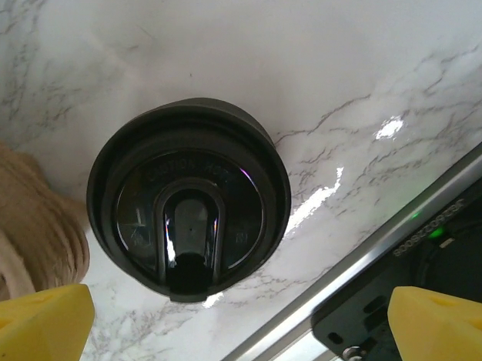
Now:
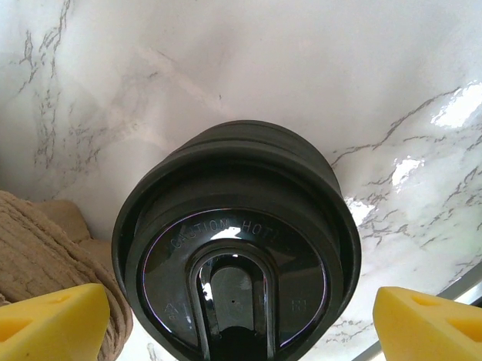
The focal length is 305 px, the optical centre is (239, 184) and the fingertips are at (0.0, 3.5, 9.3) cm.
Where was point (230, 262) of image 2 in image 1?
[192, 196]
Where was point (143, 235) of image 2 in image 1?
[124, 167]
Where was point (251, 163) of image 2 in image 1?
[216, 123]
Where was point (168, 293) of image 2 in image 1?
[136, 220]
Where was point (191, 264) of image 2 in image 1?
[160, 195]
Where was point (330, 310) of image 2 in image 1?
[264, 243]
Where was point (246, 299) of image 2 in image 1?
[201, 228]
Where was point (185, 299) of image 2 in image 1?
[150, 226]
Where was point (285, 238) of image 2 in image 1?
[237, 180]
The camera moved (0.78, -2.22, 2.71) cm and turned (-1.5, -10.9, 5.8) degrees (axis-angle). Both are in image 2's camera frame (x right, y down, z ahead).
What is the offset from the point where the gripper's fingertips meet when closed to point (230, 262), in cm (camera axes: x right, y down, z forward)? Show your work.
In image 1: (192, 196)
Lens distortion: small
Without the rotation = (192, 196) rotated by (1.5, 10.9, -5.8) degrees = (251, 190)
Shift in y = 190 - 262 = -72 px
Pixels from centre = 190 - 184 = 6 px
Depth = (focal length × move down - pixels from centre × move ahead) / shift = (305 × (-2.22) - 6 × 2.71) / (-72) = (-677.1 - 16.26) / (-72) = -693.36 / (-72) = 9.6 cm
Right of the camera = (x - centre x) × depth / focal length = (230 - 239) × 9.6 / 305 = -0.3 cm
Down from the camera = (y - centre y) × depth / focal length = (262 - 184) × 9.6 / 305 = 2.5 cm
Offset = (right, down, depth) - fingertips = (-0.3, 2.5, 9.6) - (0.0, 3.5, 9.3) = (-0.3, -1.0, 0.3) cm
Would closing now pinch that exact spot? maybe
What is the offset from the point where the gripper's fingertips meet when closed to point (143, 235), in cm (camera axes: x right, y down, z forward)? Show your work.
In image 1: (124, 167)
Lens distortion: small
Without the rotation = (124, 167) rotated by (1.5, 10.9, -5.8) degrees = (185, 168)
Shift in y = 168 - 235 = -67 px
Pixels from centre = 168 - 184 = -16 px
Depth = (focal length × move down - pixels from centre × move ahead) / shift = (305 × (-2.22) - (-16) × 2.71) / (-67) = (-677.1 - (-43.36)) / (-67) = -633.74 / (-67) = 9.5 cm
Right of the camera = (x - centre x) × depth / focal length = (143 - 239) × 9.5 / 305 = -3.0 cm
Down from the camera = (y - centre y) × depth / focal length = (235 - 184) × 9.5 / 305 = 1.6 cm
Offset = (right, down, depth) - fingertips = (-3.0, 1.6, 9.5) - (0.0, 3.5, 9.3) = (-3.0, -1.9, 0.2) cm
Would closing now pinch that exact spot? maybe
